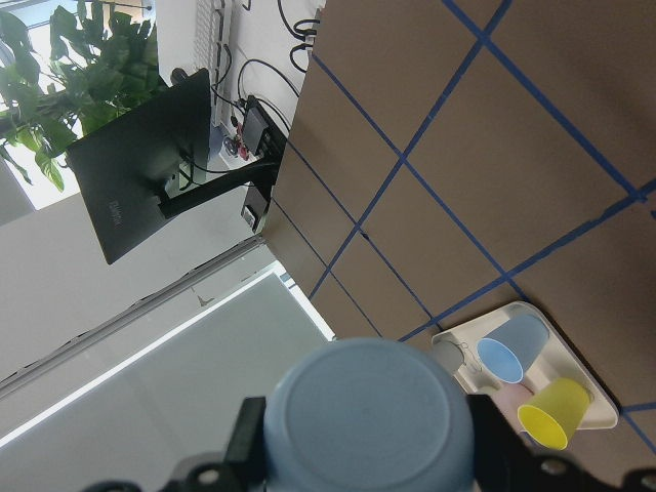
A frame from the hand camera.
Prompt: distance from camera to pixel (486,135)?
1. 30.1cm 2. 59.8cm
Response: 2

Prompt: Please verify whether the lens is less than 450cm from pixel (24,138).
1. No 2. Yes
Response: 2

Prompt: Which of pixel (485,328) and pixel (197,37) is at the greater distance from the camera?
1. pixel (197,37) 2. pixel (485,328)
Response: 1

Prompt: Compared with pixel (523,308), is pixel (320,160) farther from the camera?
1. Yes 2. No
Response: 1

